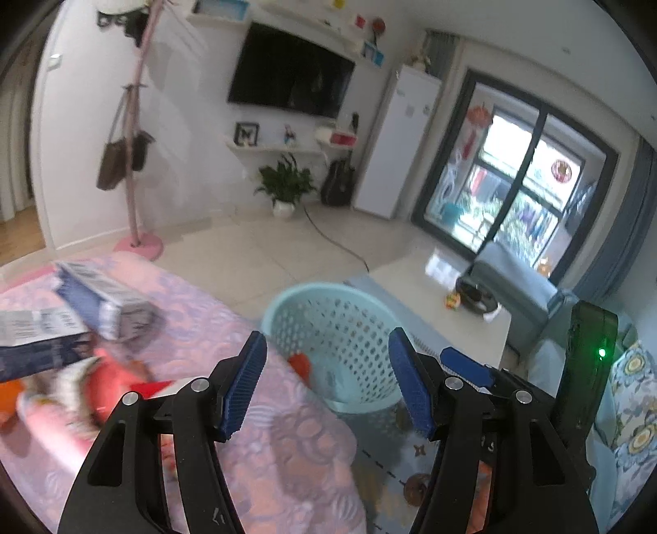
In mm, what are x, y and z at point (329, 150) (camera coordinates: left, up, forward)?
(-6, 1179, 2268)

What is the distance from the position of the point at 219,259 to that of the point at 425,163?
2441 millimetres

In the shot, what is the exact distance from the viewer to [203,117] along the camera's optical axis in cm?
129.8

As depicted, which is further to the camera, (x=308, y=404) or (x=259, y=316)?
(x=259, y=316)

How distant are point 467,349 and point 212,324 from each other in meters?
0.918

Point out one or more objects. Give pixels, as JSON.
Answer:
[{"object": "boxes", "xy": [98, 300]}]

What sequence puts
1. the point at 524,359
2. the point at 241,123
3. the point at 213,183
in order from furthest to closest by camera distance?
the point at 213,183 → the point at 241,123 → the point at 524,359

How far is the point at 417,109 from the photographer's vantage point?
205.3cm

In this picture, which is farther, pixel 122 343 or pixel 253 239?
pixel 253 239

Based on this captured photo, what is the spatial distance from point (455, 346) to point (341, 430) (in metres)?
0.776

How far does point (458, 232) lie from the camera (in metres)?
3.084

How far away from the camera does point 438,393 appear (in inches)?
2.77

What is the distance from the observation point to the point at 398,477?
0.419 meters

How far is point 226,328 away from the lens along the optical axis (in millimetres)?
254

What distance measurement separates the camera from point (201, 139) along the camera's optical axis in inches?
54.70

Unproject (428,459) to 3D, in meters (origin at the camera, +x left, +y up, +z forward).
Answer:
(-0.251, -0.472, 0.466)

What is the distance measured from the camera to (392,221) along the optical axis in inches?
113.43

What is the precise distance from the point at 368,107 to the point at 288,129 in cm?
99.5
